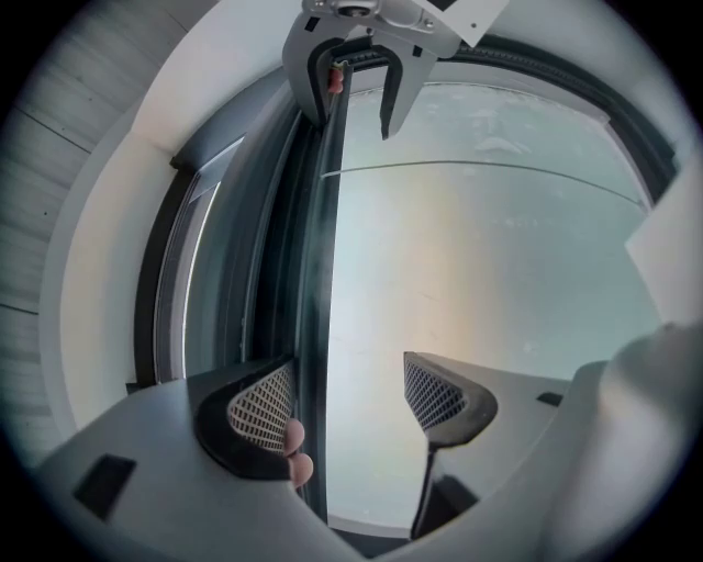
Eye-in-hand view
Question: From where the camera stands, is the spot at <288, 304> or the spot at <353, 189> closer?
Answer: Going with the spot at <288, 304>.

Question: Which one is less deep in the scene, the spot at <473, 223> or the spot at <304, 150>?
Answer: The spot at <304, 150>, I think.

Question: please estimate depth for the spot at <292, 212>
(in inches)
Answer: I'd say 3.9 inches.

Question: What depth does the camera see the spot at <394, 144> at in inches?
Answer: Close to 7.6 inches.

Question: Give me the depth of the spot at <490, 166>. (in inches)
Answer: That's 5.8 inches.

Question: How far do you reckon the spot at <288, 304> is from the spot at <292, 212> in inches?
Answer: Around 2.3 inches, point to point.

